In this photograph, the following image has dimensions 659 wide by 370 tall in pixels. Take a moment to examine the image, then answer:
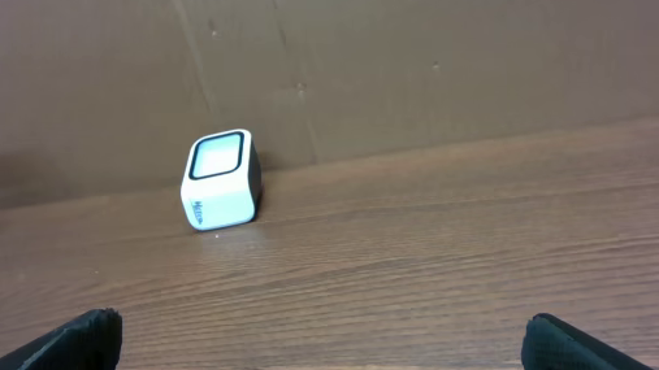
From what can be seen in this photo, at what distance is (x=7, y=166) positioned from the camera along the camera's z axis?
783 millimetres

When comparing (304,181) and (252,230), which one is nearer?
(252,230)

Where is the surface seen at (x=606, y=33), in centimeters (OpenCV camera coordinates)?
(33.4, -18.4, 50.7)

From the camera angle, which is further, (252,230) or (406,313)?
(252,230)

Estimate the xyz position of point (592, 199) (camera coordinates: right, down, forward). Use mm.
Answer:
(259, 14, 418)

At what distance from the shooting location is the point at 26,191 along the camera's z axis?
0.804 meters

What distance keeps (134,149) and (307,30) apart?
367 mm

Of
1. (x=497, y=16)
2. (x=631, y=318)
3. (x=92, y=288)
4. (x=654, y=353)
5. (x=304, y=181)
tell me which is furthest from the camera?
(x=304, y=181)

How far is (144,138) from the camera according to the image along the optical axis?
0.696 metres

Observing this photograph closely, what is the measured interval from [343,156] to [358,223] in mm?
191

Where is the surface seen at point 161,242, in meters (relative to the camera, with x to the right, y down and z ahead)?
(-0.217, 0.074, 0.543)

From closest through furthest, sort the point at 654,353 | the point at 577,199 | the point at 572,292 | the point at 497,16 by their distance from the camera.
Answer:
the point at 654,353 → the point at 572,292 → the point at 577,199 → the point at 497,16

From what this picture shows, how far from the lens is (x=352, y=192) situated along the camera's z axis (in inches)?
21.41

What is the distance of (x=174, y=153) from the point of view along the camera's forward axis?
27.55 inches

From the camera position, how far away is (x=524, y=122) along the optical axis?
1.887 feet

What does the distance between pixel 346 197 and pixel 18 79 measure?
1.944ft

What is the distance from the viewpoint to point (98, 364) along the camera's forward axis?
86mm

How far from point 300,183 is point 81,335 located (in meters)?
0.525

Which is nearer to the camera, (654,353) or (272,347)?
(654,353)

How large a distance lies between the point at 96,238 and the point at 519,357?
562 millimetres

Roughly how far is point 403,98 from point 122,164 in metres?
0.494

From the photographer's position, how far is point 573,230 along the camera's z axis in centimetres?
38.3

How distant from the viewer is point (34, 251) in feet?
1.996
